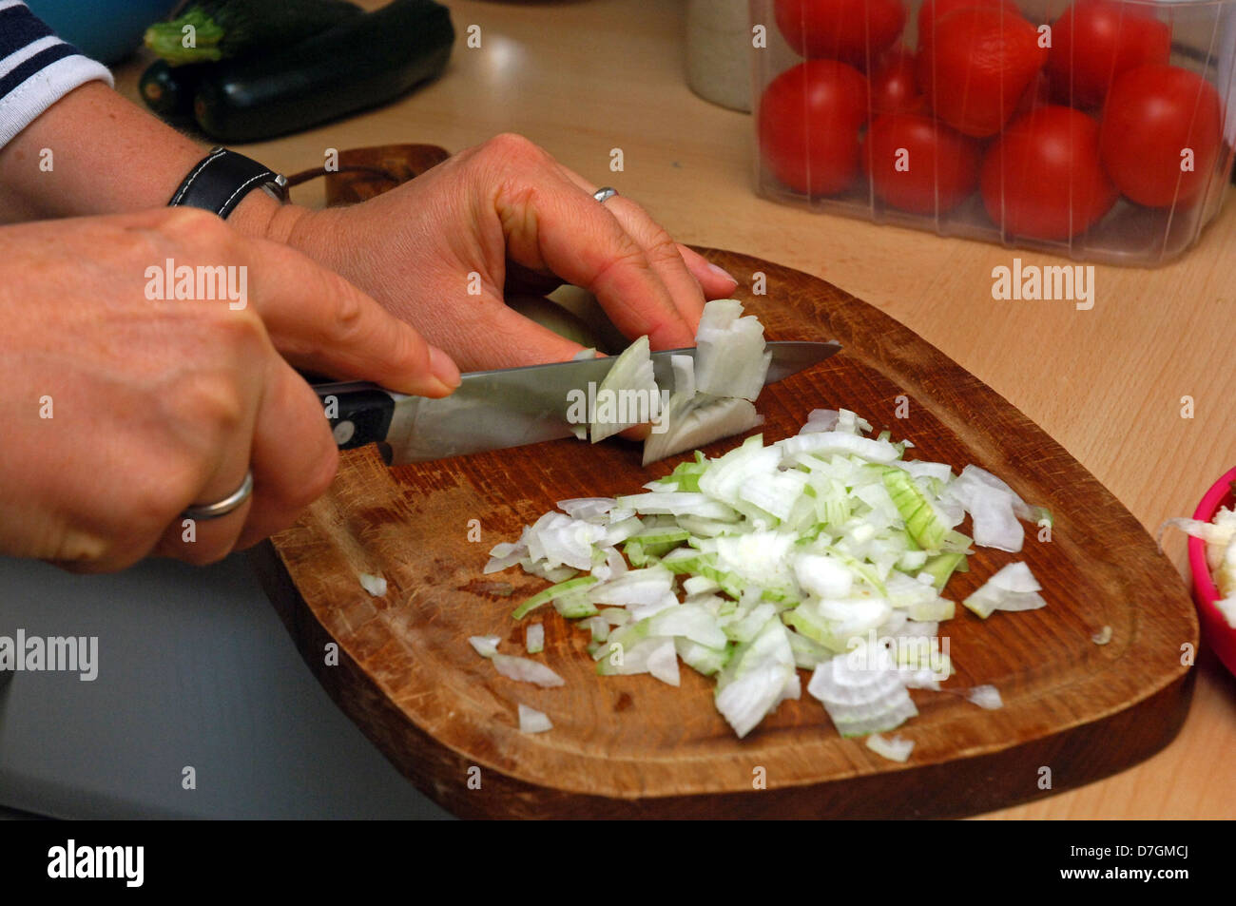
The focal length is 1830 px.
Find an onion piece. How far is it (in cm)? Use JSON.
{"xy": [626, 394], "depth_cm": 60.6}
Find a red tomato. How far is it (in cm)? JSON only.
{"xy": [1161, 134], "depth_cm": 70.0}
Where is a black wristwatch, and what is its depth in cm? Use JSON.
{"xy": [226, 182], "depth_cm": 66.6}
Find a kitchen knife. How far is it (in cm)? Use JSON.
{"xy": [499, 404], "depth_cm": 59.7}
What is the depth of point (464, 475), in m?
0.626
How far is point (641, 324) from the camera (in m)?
0.629
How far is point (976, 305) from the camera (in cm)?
73.9
